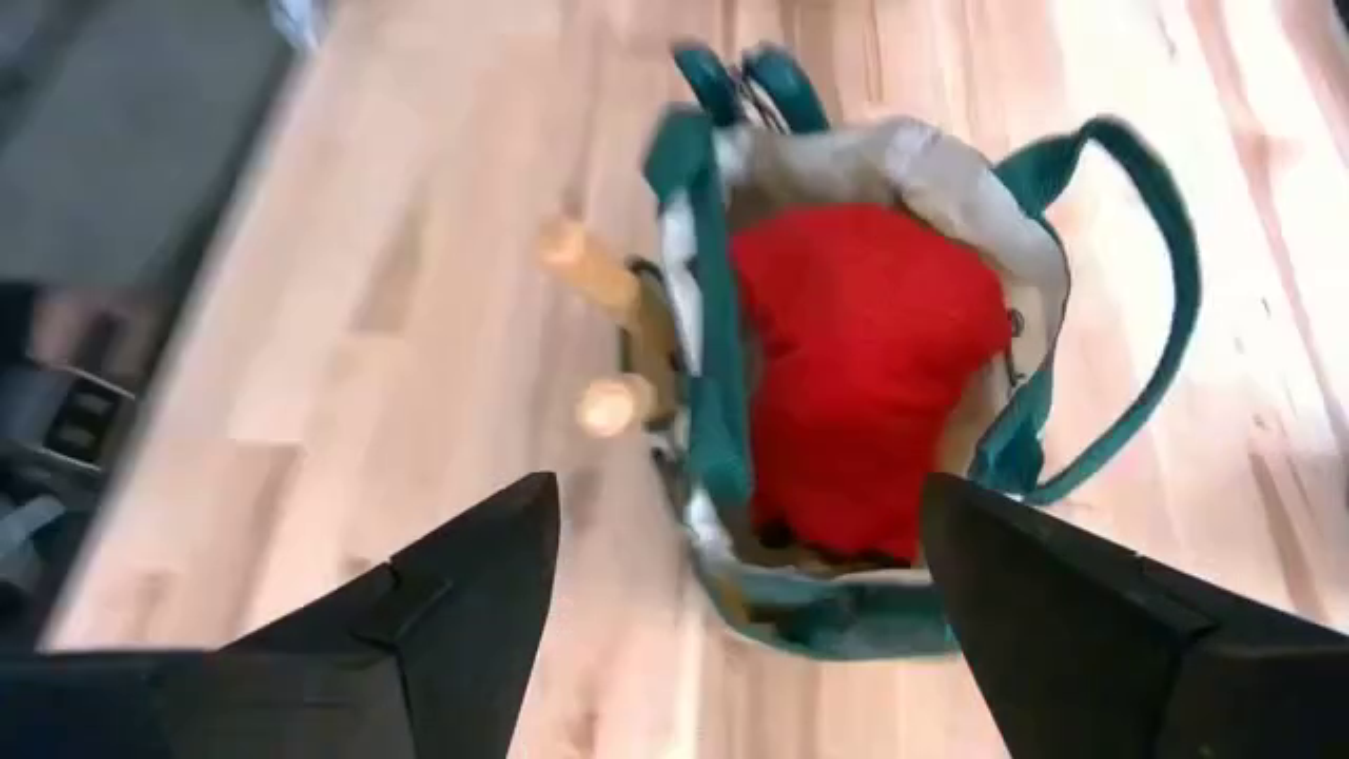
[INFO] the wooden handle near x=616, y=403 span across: 1.5 centimeters
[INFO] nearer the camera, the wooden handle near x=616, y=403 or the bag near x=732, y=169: the wooden handle
